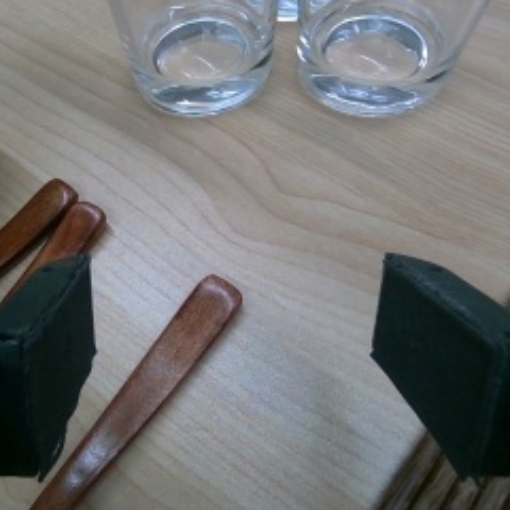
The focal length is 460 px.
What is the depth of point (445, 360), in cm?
7.6
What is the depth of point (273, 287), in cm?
15.7
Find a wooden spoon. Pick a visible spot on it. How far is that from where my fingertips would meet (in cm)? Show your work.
Where the fingertips would meet: pixel (232, 281), depth ≈ 11.2 cm
Wooden spoon: pixel (211, 304), depth ≈ 15.0 cm
Ahead = object depth - fingertip depth = 15.0 - 11.2 = 3.8 cm
Right of the fingertips ≈ -0.4 cm
Down from the fingertips ≈ 1.0 cm
Distance = √(ahead² + right² + down²) = √(3.8² + (-0.4)² + 1.0²) = 3.9 cm
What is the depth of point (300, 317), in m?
0.15
